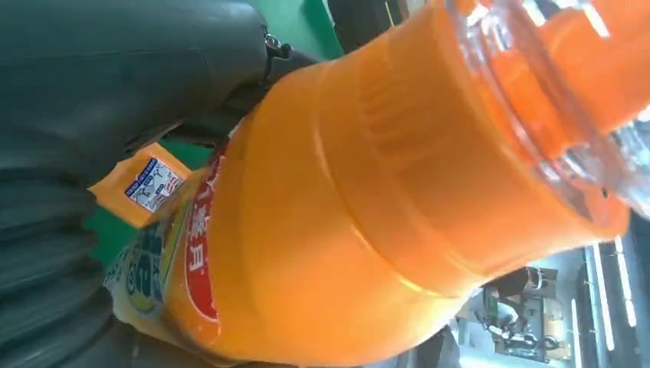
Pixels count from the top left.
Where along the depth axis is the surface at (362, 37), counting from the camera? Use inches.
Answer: roughly 31 in
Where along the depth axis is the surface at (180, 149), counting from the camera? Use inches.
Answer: roughly 16 in
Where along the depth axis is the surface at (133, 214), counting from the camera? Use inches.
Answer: roughly 12 in
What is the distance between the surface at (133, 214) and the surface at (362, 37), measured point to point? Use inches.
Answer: roughly 26 in
